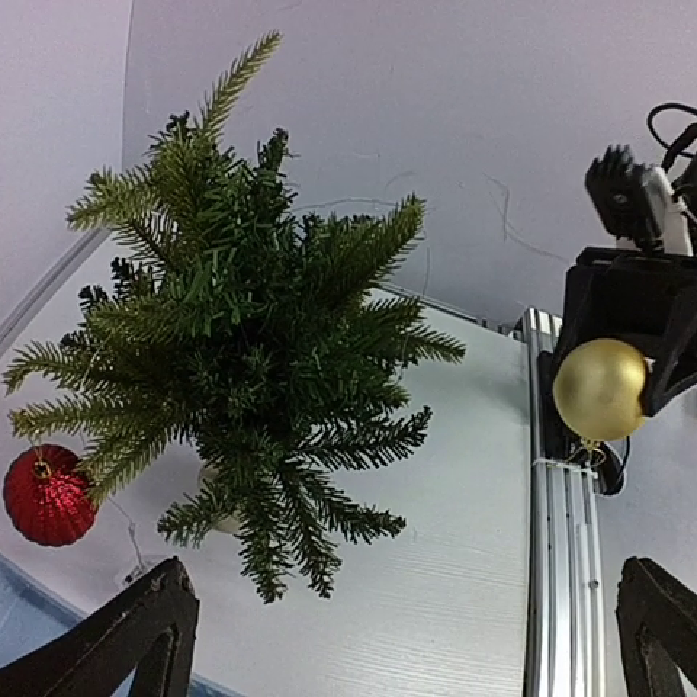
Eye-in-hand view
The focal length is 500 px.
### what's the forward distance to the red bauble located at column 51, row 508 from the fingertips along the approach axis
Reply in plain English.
The axial distance from the jaws to the red bauble located at column 51, row 508 is 3.1 inches.

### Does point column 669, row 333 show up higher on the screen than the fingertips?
Yes.

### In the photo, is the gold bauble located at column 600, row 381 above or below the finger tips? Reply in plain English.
The gold bauble located at column 600, row 381 appears above the finger tips in the photo.

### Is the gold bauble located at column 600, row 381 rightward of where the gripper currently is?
Yes.

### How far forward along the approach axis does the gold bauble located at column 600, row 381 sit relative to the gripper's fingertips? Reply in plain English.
Projected onto the approach axis, the distance from the fingertips to the gold bauble located at column 600, row 381 comes to 5.7 inches.

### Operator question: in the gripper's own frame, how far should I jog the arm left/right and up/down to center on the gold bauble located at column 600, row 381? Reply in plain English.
The sideways and vertical offset from the gripper's axis to the gold bauble located at column 600, row 381 is 3.8 inches to the right and 1.3 inches down.

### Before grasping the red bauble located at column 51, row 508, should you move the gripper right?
No.

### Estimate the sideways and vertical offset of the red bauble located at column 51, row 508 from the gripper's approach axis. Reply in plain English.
Aligning the claw with the red bauble located at column 51, row 508 in the gripper's frame takes 7.3 inches to the left and 3.0 inches down.

